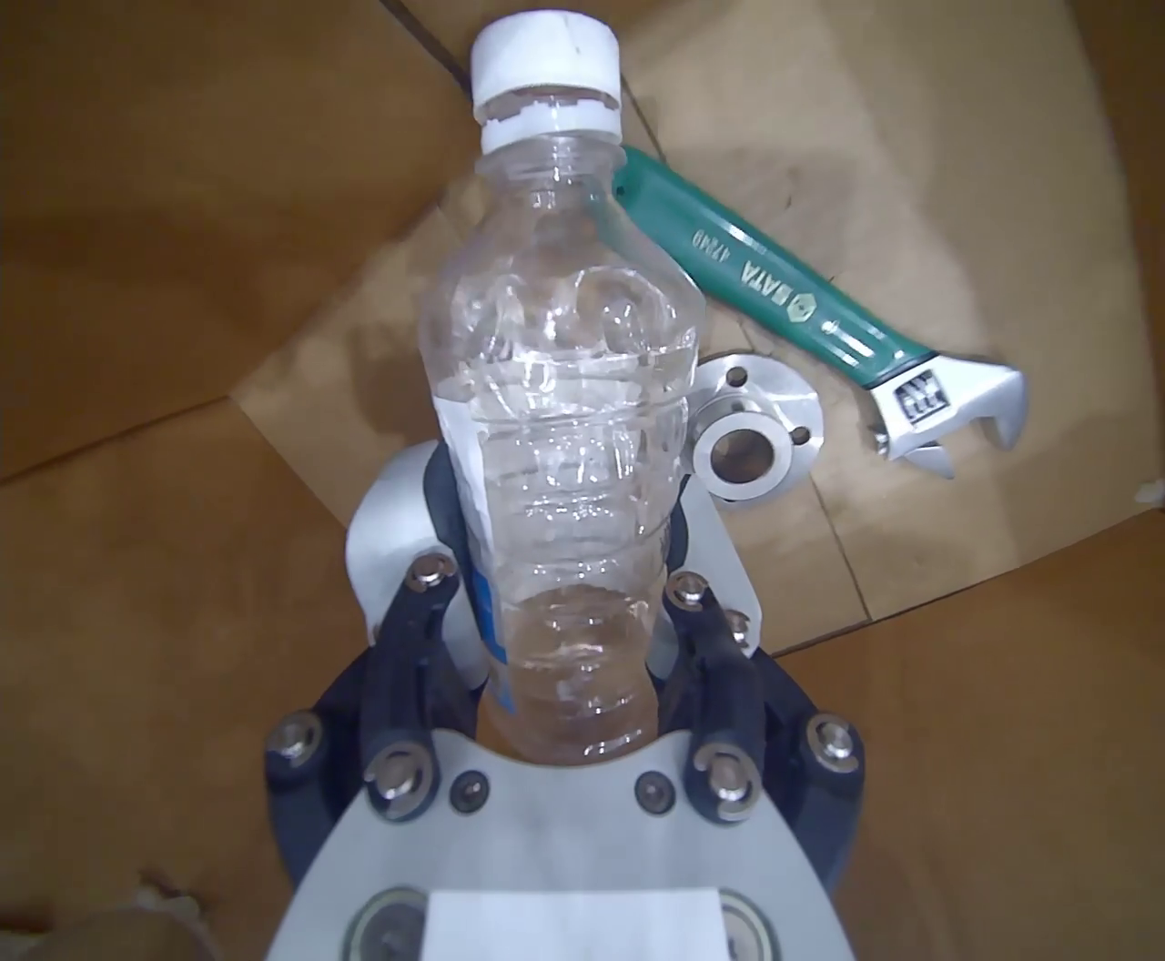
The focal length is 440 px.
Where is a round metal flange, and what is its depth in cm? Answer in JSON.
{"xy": [758, 421], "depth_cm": 14.3}
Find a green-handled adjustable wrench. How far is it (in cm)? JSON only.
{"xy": [924, 391], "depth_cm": 12.8}
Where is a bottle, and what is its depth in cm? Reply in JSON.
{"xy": [580, 529], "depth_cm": 10.1}
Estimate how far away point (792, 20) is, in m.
0.103
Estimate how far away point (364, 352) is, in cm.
16.2
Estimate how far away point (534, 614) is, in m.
0.107
